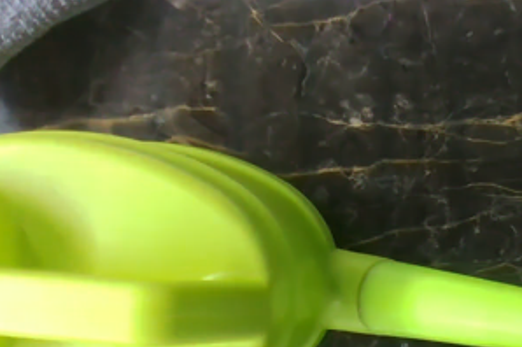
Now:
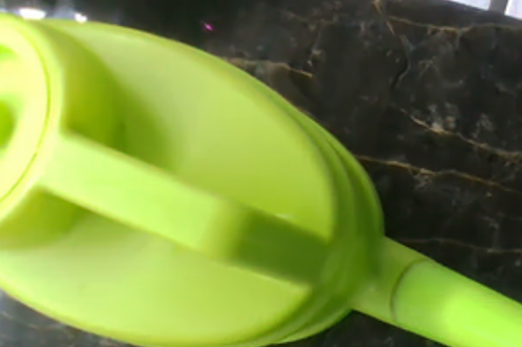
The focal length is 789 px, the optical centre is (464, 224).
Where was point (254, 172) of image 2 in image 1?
[171, 241]
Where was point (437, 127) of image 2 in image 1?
[355, 121]
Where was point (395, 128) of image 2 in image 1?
[314, 136]
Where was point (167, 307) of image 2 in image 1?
out of view
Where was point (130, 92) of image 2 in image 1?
[19, 200]
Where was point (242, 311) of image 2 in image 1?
out of view
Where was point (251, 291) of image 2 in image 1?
out of view
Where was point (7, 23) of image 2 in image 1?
out of view
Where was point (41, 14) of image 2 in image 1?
out of view
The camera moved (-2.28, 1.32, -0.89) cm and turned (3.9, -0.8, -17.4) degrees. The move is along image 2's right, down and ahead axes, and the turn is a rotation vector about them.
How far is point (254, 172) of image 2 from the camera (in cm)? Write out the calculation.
In image 1: (171, 241)
Lens distortion: small
With the camera's turn undone = (171, 241) rotated by (-3.9, 0.8, 17.4) degrees = (184, 207)
Disparity in x = 184 - 254 = -70 px
Pixels from centre = 184 - 464 = -280 px
Depth = (focal length × move right - pixels from centre × move ahead) / disparity = (789 × (-2.28) - (-280) × (-0.89)) / (-70) = (-1798.92 - 249.2) / (-70) = -2048.12 / (-70) = 29.3 cm
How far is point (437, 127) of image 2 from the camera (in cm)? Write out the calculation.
In image 1: (355, 121)
Lens distortion: small
With the camera's turn undone = (355, 121) rotated by (-3.9, 0.8, 17.4) degrees = (394, 149)
Disparity in x = 394 - 437 = -43 px
Pixels from centre = 394 - 464 = -70 px
Depth = (focal length × move right - pixels from centre × move ahead) / disparity = (789 × (-2.28) - (-70) × (-0.89)) / (-43) = (-1798.92 - 62.3) / (-43) = -1861.22 / (-43) = 43.3 cm
